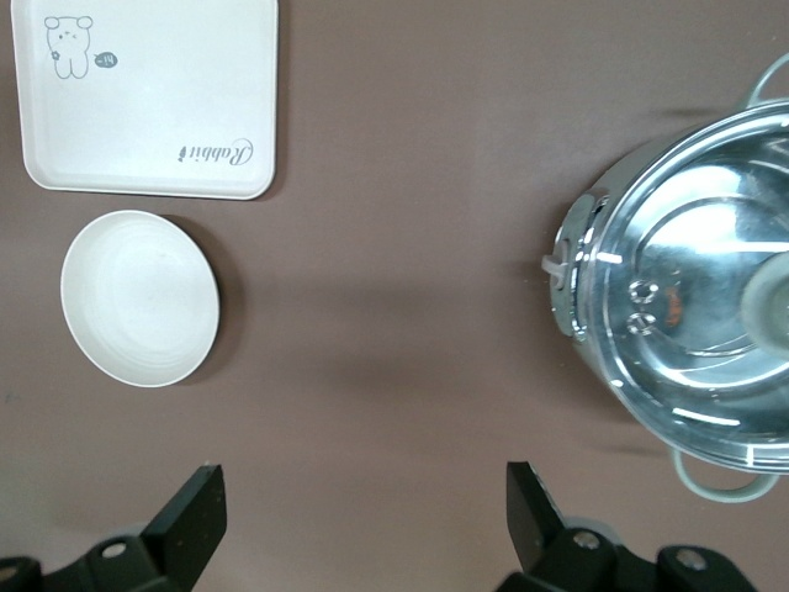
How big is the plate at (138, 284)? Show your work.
Real size ≈ 20.0 cm
Edge pixels: (139, 211), (139, 386)
Size in the image = 386 - 211 = 175 px
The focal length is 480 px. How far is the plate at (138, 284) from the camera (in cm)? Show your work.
Distance from the camera = focal length × real size / size in the image = 480 × 20.0 / 175 = 54.9 cm
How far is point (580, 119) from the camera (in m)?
0.432
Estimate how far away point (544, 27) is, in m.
0.425
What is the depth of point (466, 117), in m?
0.450
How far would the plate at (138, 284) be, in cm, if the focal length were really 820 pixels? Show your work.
Distance from the camera = focal length × real size / size in the image = 820 × 20.0 / 175 = 93.7 cm
